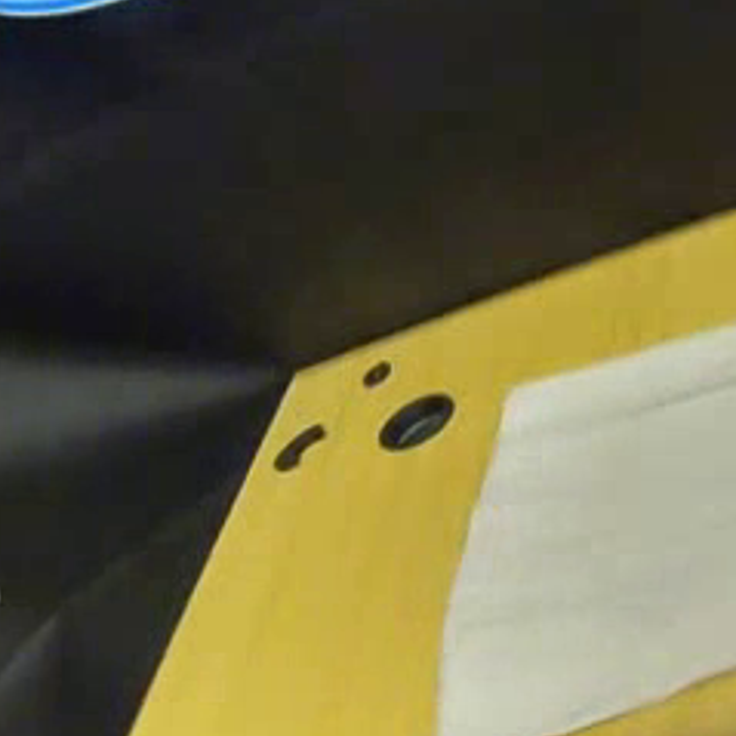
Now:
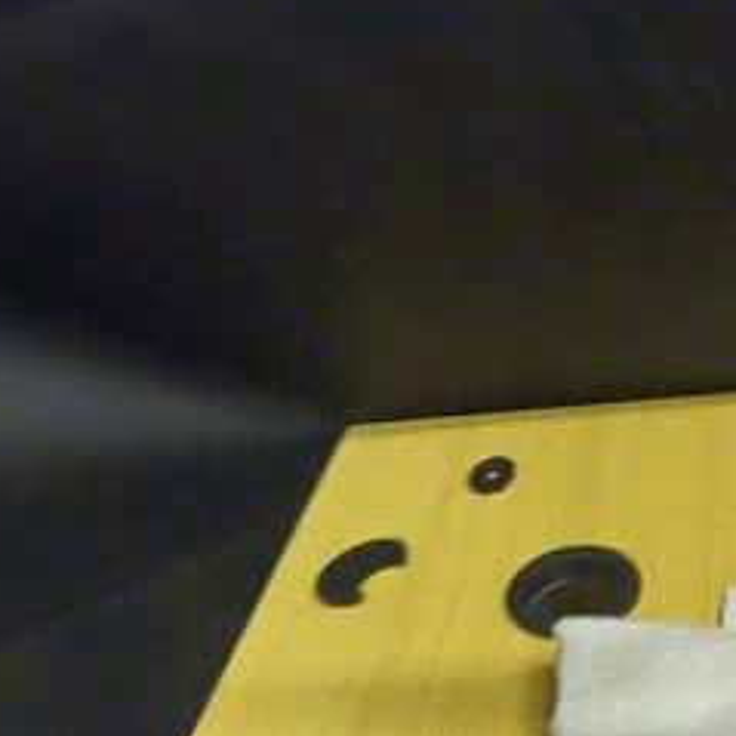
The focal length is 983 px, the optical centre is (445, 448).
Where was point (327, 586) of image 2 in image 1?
[279, 464]
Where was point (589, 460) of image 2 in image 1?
[434, 349]
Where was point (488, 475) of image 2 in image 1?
[374, 375]
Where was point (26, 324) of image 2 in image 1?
[66, 350]
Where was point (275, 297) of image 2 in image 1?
[208, 296]
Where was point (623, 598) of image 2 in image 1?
[444, 421]
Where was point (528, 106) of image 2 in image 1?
[295, 151]
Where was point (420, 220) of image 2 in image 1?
[269, 229]
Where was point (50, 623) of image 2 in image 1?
[131, 549]
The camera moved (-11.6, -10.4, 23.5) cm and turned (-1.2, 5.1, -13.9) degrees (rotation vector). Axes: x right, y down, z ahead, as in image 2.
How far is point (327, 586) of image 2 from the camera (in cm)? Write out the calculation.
Match in image 1: (279, 464)
Lens distortion: too large to triangulate
Depth by eye ~ 42.8 cm
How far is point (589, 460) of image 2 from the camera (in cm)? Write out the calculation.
Match in image 1: (434, 349)
Lens distortion: too large to triangulate
Depth by eye ~ 45.9 cm
